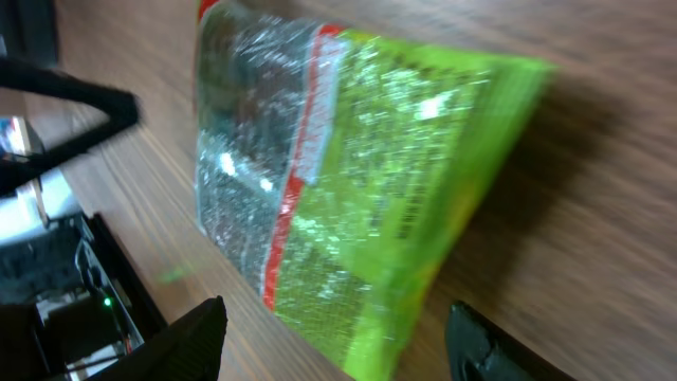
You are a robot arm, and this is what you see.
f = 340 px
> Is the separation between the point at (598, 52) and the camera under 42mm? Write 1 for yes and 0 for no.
0
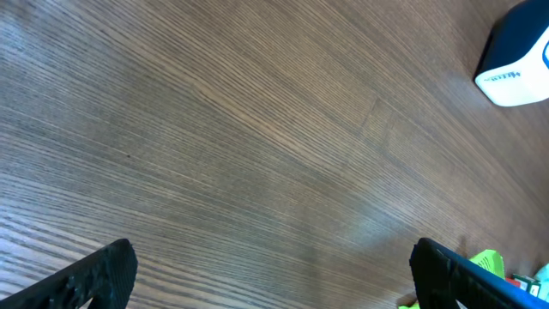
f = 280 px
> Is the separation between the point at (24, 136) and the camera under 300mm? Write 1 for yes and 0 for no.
1
